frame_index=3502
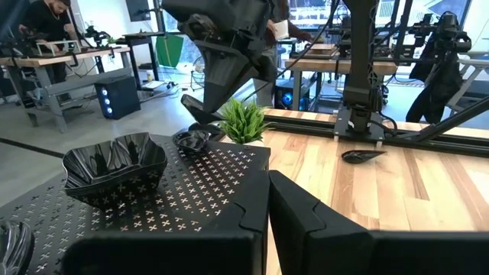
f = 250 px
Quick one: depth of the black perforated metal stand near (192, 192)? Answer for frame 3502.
25.5 cm
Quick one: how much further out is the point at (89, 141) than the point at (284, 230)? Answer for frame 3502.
269.0 cm
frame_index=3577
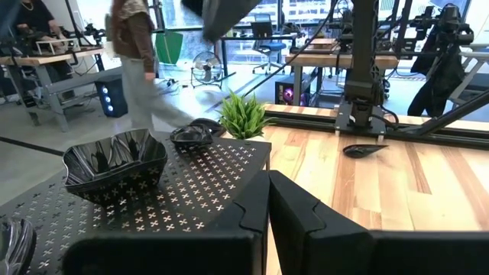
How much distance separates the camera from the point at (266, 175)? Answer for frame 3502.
10.1 cm
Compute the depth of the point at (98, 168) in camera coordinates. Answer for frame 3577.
27.7 cm
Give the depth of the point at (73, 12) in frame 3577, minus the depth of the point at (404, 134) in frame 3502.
279.0 cm
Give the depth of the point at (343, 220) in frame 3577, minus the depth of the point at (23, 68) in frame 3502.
-292.0 cm
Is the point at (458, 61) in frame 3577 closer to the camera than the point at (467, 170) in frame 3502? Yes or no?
no
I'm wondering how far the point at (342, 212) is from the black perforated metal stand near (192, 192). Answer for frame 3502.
29.8 cm
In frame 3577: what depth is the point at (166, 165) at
29.7 cm
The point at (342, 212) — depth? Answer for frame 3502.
43.5 cm
